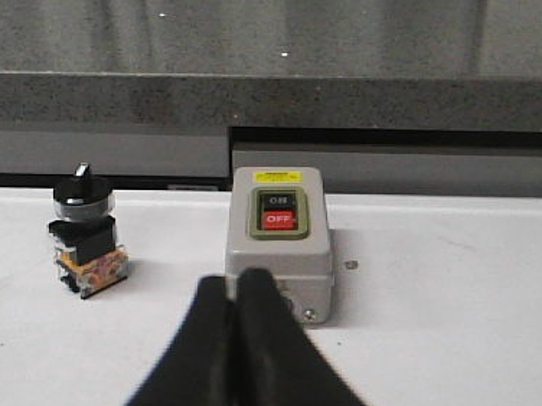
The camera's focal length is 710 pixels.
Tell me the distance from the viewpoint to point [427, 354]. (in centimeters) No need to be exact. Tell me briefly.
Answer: 39cm or so.
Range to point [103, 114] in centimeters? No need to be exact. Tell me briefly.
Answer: Approximately 50cm.
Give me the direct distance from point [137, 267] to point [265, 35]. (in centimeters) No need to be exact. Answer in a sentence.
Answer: They're about 23cm apart.
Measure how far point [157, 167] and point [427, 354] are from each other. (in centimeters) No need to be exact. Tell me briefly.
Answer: About 25cm.
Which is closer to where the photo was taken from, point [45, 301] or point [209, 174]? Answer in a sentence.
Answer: Point [45, 301] is closest.
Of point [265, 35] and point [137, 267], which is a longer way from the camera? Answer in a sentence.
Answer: It's point [265, 35].
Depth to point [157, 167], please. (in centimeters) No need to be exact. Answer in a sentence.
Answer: It's about 55cm away.
